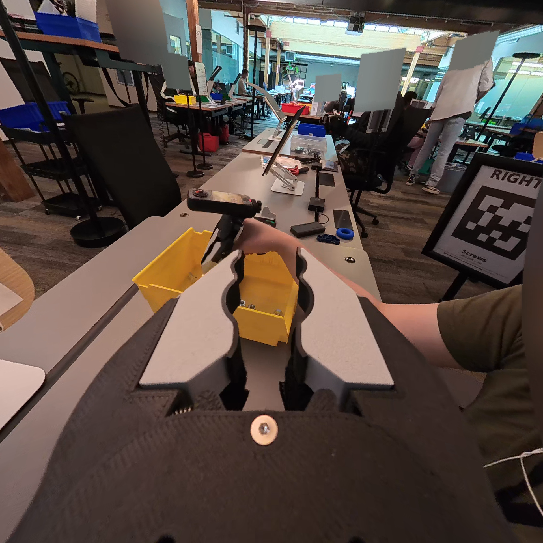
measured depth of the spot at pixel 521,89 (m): 4.40
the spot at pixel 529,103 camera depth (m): 4.41
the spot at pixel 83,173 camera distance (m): 1.97
